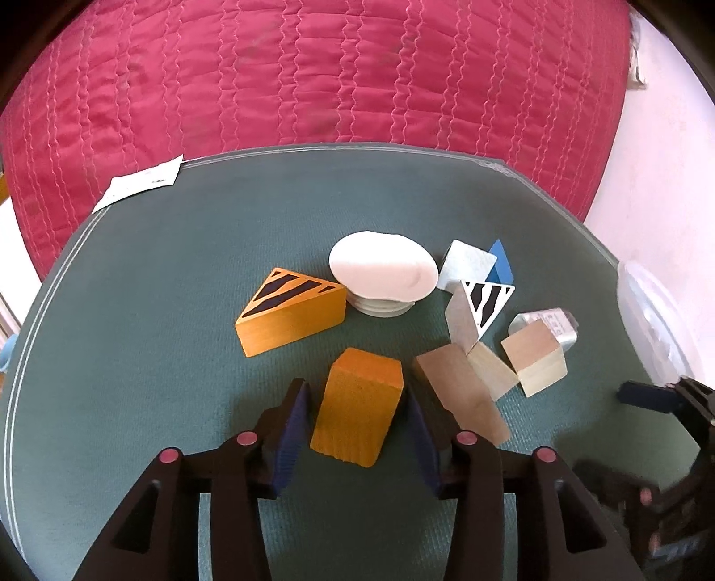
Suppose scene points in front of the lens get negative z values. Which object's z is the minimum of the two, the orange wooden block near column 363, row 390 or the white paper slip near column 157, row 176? the white paper slip
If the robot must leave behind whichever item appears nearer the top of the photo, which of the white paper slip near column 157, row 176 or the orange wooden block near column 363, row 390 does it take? the orange wooden block
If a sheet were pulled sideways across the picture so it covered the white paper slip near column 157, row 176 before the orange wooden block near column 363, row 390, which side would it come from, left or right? left
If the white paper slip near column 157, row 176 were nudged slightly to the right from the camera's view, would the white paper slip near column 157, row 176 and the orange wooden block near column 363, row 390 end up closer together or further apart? closer together
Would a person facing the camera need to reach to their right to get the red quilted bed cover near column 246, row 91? yes
